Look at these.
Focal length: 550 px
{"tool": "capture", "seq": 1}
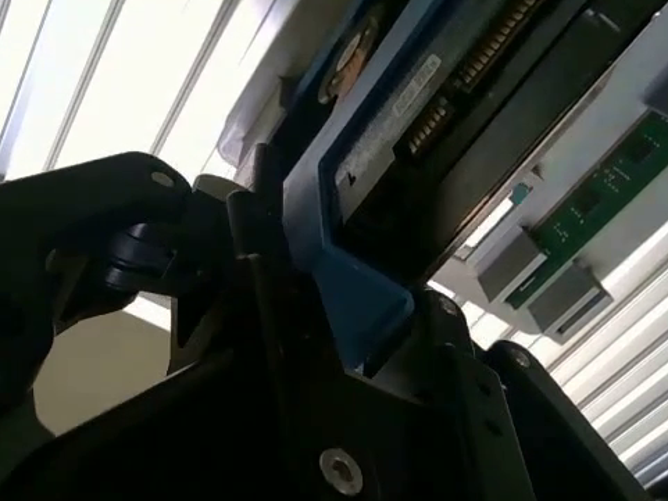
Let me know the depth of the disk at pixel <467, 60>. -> around 10.0cm
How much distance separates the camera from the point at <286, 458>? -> around 6.4cm
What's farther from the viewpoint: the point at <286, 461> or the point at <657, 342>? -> the point at <657, 342>
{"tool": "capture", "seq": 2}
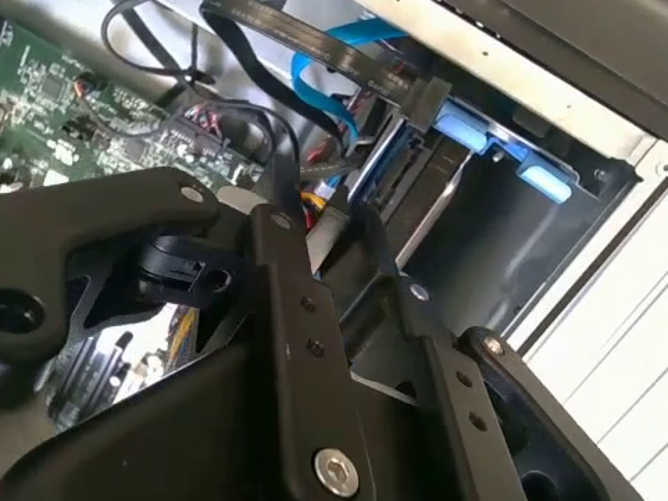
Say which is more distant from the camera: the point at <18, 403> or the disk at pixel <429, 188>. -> the disk at pixel <429, 188>
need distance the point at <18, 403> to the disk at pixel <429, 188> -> around 14.6cm
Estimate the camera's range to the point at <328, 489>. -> around 6.3cm
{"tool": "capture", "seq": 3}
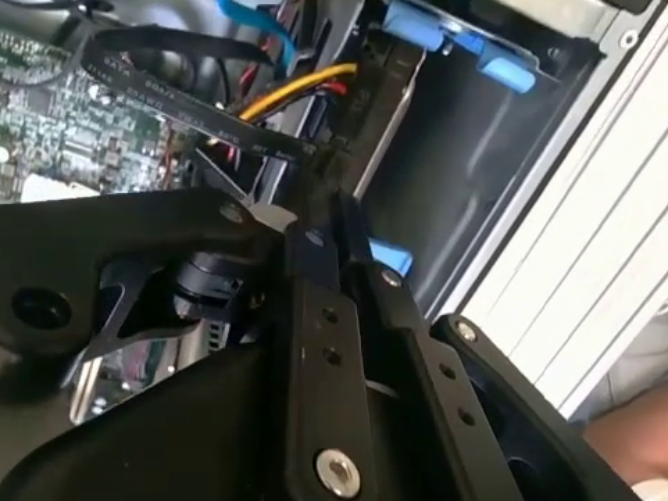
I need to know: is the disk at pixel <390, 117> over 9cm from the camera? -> yes
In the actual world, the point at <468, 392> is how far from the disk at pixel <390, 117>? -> around 10.6cm
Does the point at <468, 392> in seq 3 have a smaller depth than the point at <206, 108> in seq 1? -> yes
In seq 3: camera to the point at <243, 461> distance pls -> around 6.9cm
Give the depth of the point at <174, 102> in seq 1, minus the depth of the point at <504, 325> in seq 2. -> 4.2cm
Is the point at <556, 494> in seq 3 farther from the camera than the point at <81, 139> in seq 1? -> no
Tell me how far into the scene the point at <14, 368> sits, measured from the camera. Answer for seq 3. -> around 6.2cm
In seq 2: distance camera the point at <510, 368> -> around 11.4cm
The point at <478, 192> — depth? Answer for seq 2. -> around 28.4cm
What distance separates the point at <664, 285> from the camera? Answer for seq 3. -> around 44.9cm
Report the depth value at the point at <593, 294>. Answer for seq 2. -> around 36.3cm
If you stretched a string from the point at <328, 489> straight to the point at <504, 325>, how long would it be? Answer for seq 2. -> around 14.6cm
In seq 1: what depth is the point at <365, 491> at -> around 6.6cm
